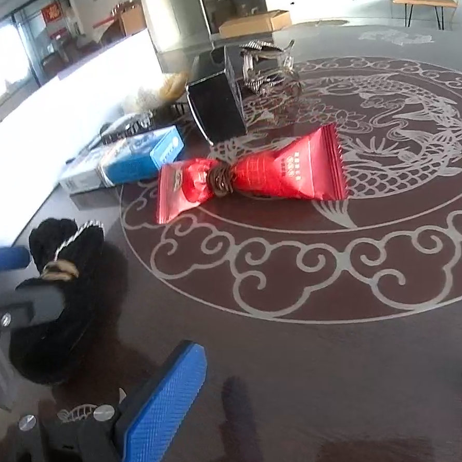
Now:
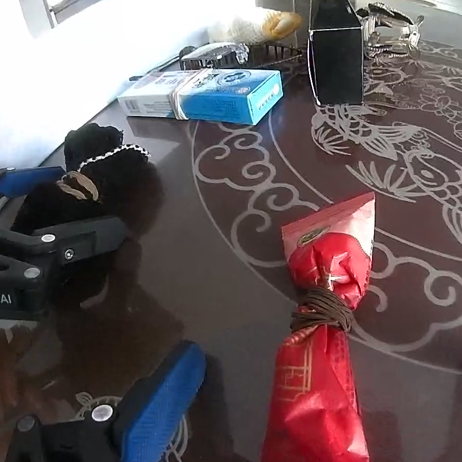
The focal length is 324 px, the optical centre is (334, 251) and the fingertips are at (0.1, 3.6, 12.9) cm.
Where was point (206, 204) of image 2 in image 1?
[132, 246]
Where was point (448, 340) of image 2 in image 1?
[321, 298]
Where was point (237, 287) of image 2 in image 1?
[157, 300]
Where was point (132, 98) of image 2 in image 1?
[69, 178]
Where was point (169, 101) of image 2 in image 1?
[97, 174]
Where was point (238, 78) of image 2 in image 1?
[144, 141]
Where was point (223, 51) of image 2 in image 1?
[130, 121]
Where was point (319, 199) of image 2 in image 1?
[211, 218]
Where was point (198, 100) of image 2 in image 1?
[117, 167]
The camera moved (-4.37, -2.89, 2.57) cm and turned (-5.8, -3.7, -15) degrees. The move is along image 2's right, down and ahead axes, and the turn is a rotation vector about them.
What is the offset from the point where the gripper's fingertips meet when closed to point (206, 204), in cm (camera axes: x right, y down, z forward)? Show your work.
In image 1: (132, 246)
Lens distortion: too large to triangulate
Depth by eye ≈ 15.7 cm
Right of the camera ≈ -6.6 cm
Down from the camera ≈ -2.4 cm
Offset = (right, down, depth) - fingertips = (-6.6, -2.4, 15.7) - (0.1, 3.6, 12.9) = (-6.7, -6.0, 2.8) cm
Would the fingertips close on that exact spot? no
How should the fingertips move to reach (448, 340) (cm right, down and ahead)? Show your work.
In image 1: (321, 298)
Lens distortion: noticeable, but triangulation still works here
Without the rotation = (321, 298) rotated by (5.8, 3.7, 15) degrees = (334, 263)
Shift in x = 334 - 448 = -114 px
Pixels from centre = 334 - 334 = 0 px
Depth = (focal length × move right - pixels from centre × move ahead) / shift = (324 × (-4.37) - 0 × 2.57) / (-114) = (-1415.88 - 0) / (-114) = -1415.88 / (-114) = 12.4 cm
Right of the camera ≈ 4.7 cm
Down from the camera ≈ 3.7 cm
Offset = (right, down, depth) - fingertips = (4.7, 3.7, 12.4) - (0.1, 3.6, 12.9) = (4.6, 0.1, -0.5) cm
Would the fingertips close on that exact spot? maybe
